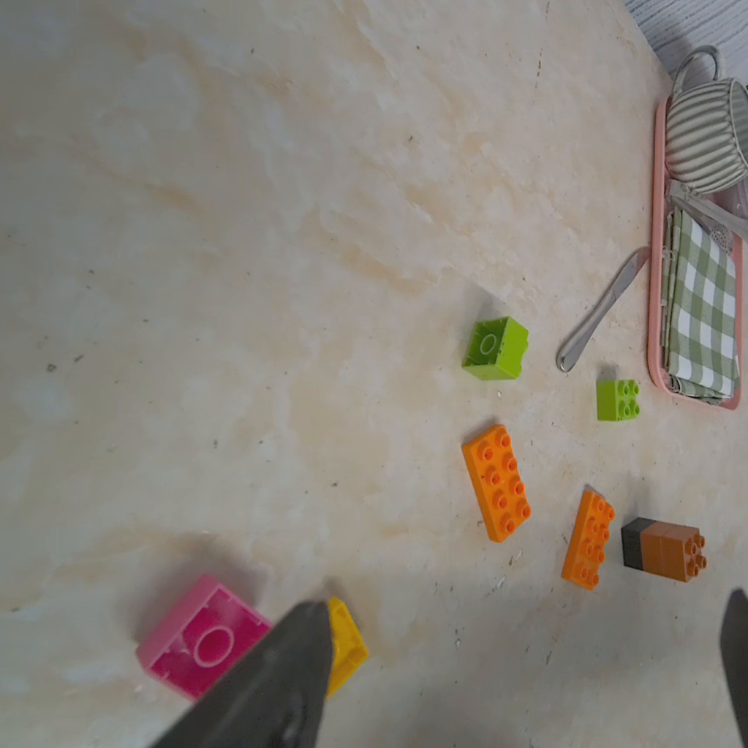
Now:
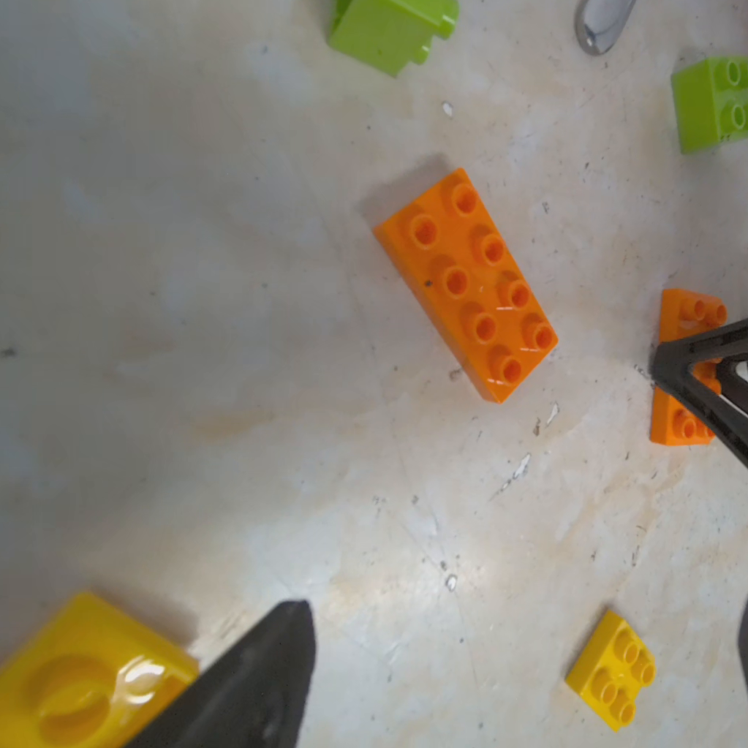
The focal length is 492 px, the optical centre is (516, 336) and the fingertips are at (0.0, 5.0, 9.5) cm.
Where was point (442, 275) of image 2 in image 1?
[490, 474]
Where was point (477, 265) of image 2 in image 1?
[504, 471]
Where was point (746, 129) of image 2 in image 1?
[630, 416]
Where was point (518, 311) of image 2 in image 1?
[517, 496]
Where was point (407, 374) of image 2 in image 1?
[461, 519]
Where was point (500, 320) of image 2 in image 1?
[509, 500]
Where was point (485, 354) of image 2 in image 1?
[500, 516]
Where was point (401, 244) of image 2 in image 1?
[476, 457]
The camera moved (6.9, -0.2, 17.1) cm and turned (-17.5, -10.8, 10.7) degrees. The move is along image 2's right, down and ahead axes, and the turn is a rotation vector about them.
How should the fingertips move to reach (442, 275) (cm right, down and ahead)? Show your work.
Match in image 1: (490, 474)
Lens distortion: small
Without the rotation = (490, 474) rotated by (17.5, 10.8, -10.7) degrees = (594, 315)
Shift in x = 594 - 442 = 152 px
Pixels from centre = 594 - 516 = 78 px
Depth = (focal length · move right - pixels from centre · move ahead) / shift = (492 · 6.9 - 78 · 17.1) / 152 = (3394.8 - 1333.8) / 152 = 2061 / 152 = 13.6 cm
Right of the camera = (x - centre x) · depth / focal length = (442 - 516) · 13.6 / 492 = -2.0 cm
Down from the camera = (y - centre y) · depth / focal length = (275 - 336) · 13.6 / 492 = -1.7 cm
Offset = (right, down, depth) - fingertips = (-2.0, -1.7, 13.6) - (0.0, 5.0, 9.5) = (-2.0, -6.7, 4.1) cm
Between the fingers? no
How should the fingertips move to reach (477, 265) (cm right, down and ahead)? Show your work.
Match in image 1: (504, 471)
Lens distortion: small
Without the rotation = (504, 471) rotated by (17.5, 10.8, -10.7) degrees = (607, 310)
Shift in x = 607 - 477 = 130 px
Pixels from centre = 607 - 516 = 91 px
Depth = (focal length · move right - pixels from centre · move ahead) / shift = (492 · 6.9 - 91 · 17.1) / 130 = (3394.8 - 1556.1) / 130 = 1838.7 / 130 = 14.1 cm
Right of the camera = (x - centre x) · depth / focal length = (477 - 516) · 14.1 / 492 = -1.1 cm
Down from the camera = (y - centre y) · depth / focal length = (265 - 336) · 14.1 / 492 = -2.0 cm
Offset = (right, down, depth) - fingertips = (-1.1, -2.0, 14.1) - (0.0, 5.0, 9.5) = (-1.1, -7.0, 4.6) cm
Between the fingers? no
